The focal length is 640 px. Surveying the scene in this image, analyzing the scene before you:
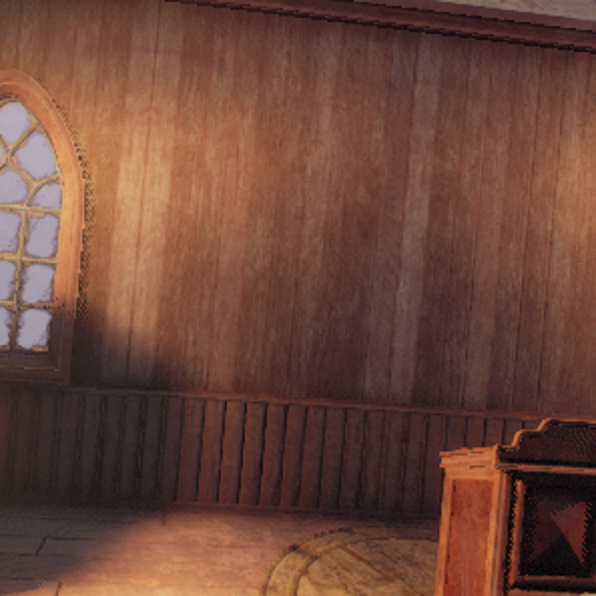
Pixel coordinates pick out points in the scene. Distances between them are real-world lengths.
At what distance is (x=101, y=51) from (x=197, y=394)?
2650 mm

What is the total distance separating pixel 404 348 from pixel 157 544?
7.50 feet

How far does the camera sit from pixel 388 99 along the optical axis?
16.2 feet

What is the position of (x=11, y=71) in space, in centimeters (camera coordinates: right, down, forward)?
(-207, -164, 429)

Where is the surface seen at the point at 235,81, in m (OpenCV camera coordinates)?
(-0.48, -1.65, 4.69)

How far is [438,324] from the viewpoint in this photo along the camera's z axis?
17.0 feet

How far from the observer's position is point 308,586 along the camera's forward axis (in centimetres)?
401

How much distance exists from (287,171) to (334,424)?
1955 millimetres

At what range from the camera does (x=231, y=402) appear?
4.89m

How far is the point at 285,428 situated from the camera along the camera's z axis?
499cm

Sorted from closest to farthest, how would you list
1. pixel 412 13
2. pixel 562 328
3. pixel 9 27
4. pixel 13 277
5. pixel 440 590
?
pixel 440 590, pixel 9 27, pixel 412 13, pixel 562 328, pixel 13 277

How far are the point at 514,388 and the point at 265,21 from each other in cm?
345

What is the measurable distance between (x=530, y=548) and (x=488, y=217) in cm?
273

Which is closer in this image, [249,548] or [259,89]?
[249,548]

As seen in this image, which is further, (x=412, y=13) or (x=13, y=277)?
(x=13, y=277)

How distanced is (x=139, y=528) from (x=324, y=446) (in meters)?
1.47

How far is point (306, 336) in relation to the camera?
4.99 m

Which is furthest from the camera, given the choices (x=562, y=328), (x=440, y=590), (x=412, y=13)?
(x=562, y=328)

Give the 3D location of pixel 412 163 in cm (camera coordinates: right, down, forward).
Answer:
(86, -107, 501)

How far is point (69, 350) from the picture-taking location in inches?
180

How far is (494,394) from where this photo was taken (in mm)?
5322

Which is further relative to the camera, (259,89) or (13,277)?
(13,277)

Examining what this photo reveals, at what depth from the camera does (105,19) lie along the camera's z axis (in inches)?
176
